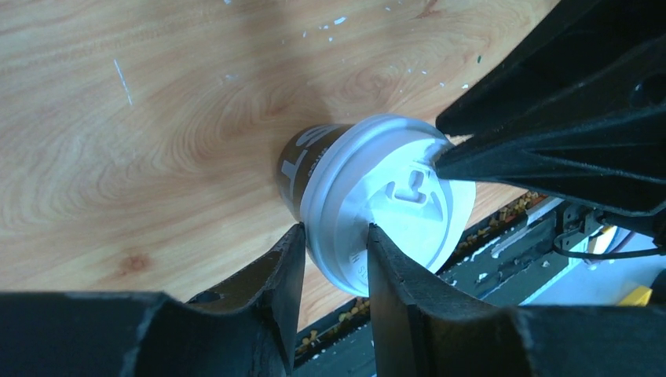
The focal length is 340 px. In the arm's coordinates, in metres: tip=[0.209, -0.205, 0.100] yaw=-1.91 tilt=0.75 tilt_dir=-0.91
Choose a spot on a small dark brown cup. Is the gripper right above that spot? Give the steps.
Small dark brown cup: pixel (302, 161)
Spot straight below the gripper: (335, 231)
Error right in the picture ≈ 0.002 m
Error up in the picture ≈ 0.023 m
Picture right, in the arm's axes = (cos(yaw), sin(yaw)) = (cos(-1.91), sin(-1.91)) = (-0.333, -0.943)
Picture up, in the arm's axes = (-sin(yaw), cos(yaw)) = (0.943, -0.333)
Move = error right × picture right + error up × picture up = 0.002 × (-0.333, -0.943) + 0.023 × (0.943, -0.333) = (0.021, -0.010) m
Goal = tip + move = (0.209, -0.205) + (0.021, -0.010) = (0.230, -0.215) m
Distance to move = √(0.021² + (-0.010)²) = 0.023 m
Lined up (within 0.02 m)? 0.023 ≥ 0.02, so no
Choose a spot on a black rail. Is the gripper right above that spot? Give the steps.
Black rail: pixel (503, 236)
Spot straight below the gripper: (335, 231)
Error right in the picture ≈ 0.257 m
Error up in the picture ≈ -0.088 m
Picture right, in the arm's axes = (cos(yaw), sin(yaw)) = (cos(-1.91), sin(-1.91)) = (-0.333, -0.943)
Picture up, in the arm's axes = (-sin(yaw), cos(yaw)) = (0.943, -0.333)
Move = error right × picture right + error up × picture up = 0.257 × (-0.333, -0.943) + (-0.088) × (0.943, -0.333) = (-0.169, -0.213) m
Goal = tip + move = (0.209, -0.205) + (-0.169, -0.213) = (0.040, -0.418) m
Distance to move = √((-0.169)² + (-0.213)²) = 0.272 m
Lined up (within 0.02 m)? 0.272 ≥ 0.02, so no
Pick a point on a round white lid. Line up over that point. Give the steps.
Round white lid: pixel (393, 195)
Spot straight below the gripper: (335, 231)
Error right in the picture ≈ 0.020 m
Error up in the picture ≈ 0.018 m
Picture right, in the arm's axes = (cos(yaw), sin(yaw)) = (cos(-1.91), sin(-1.91)) = (-0.333, -0.943)
Picture up, in the arm's axes = (-sin(yaw), cos(yaw)) = (0.943, -0.333)
Move = error right × picture right + error up × picture up = 0.020 × (-0.333, -0.943) + 0.018 × (0.943, -0.333) = (0.010, -0.025) m
Goal = tip + move = (0.209, -0.205) + (0.010, -0.025) = (0.219, -0.230) m
Distance to move = √(0.010² + (-0.025)²) = 0.027 m
Lined up before the move (within 0.02 m)? 0.027 ≥ 0.02, so no
